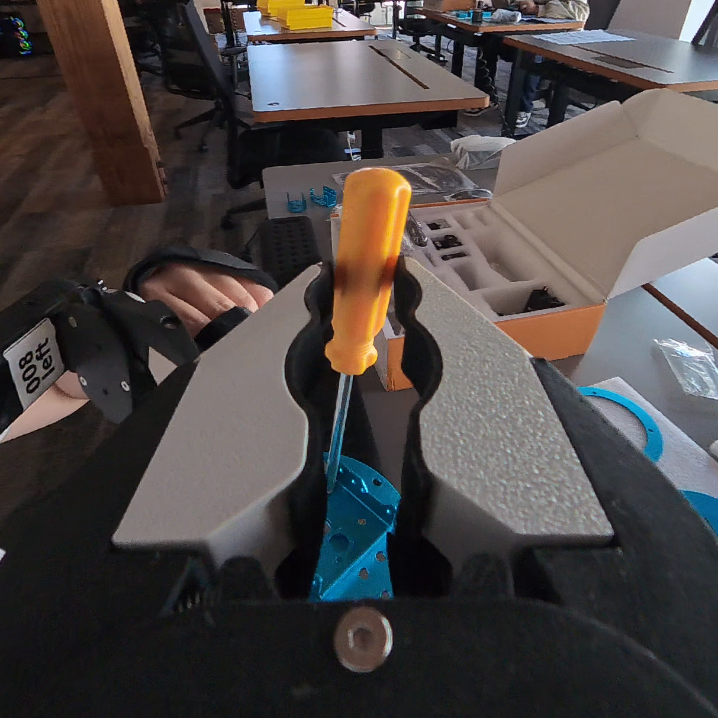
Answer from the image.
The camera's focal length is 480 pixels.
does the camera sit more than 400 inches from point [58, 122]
no
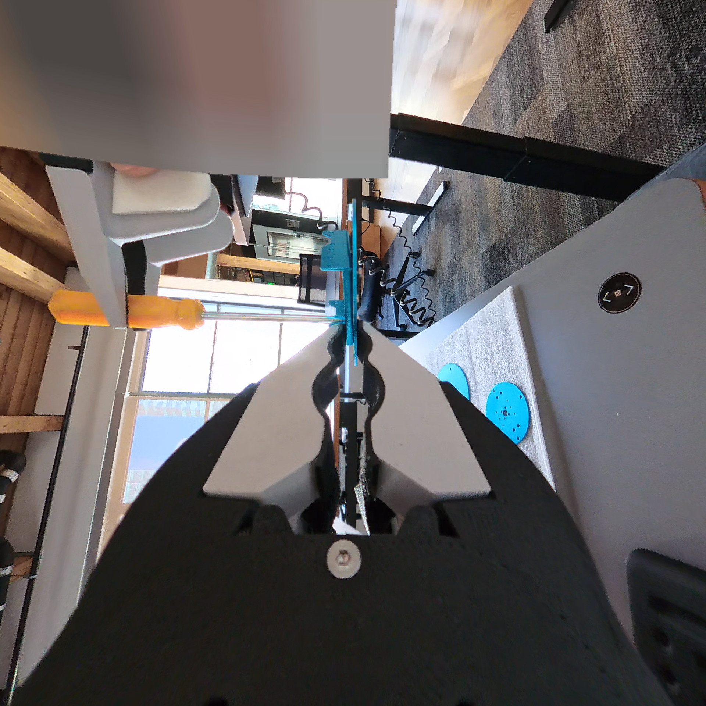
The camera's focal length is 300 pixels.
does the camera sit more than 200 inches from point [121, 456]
no
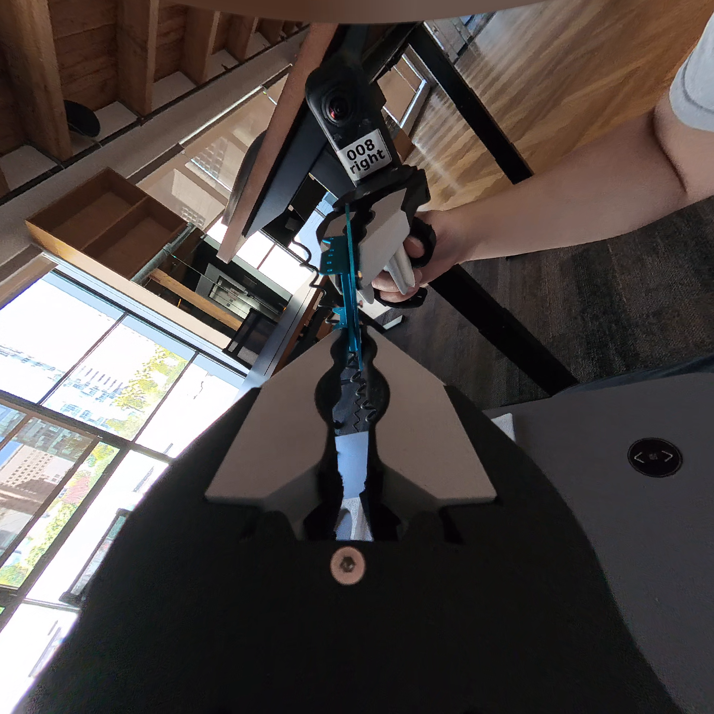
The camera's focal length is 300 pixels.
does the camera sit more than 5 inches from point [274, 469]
no
